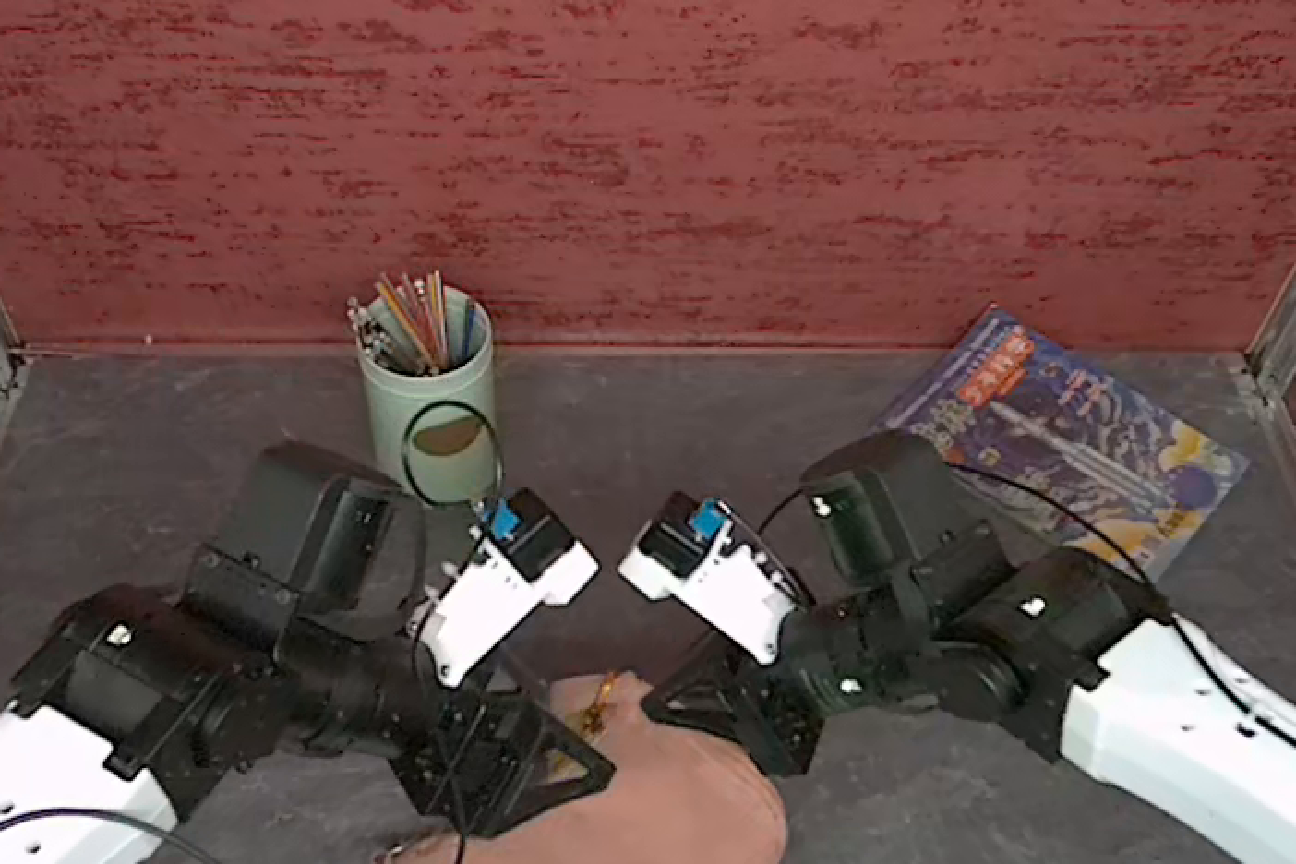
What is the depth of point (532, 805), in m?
0.63
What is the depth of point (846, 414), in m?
1.20
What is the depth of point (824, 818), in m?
0.95
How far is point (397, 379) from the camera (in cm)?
101.5
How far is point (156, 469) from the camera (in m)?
1.15
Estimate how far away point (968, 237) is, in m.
1.17
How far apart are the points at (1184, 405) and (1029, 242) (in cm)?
20.7
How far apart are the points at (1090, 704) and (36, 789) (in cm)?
40.3
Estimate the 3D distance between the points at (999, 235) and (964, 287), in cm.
6.1
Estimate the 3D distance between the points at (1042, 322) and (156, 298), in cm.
81.3
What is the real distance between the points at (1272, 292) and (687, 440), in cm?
55.7
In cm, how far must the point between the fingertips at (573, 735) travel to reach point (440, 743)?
10.4
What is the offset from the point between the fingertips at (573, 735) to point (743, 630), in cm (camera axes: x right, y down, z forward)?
8.7, -5.7, -1.5
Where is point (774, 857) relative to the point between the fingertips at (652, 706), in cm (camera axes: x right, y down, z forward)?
7.3, 9.2, 2.1
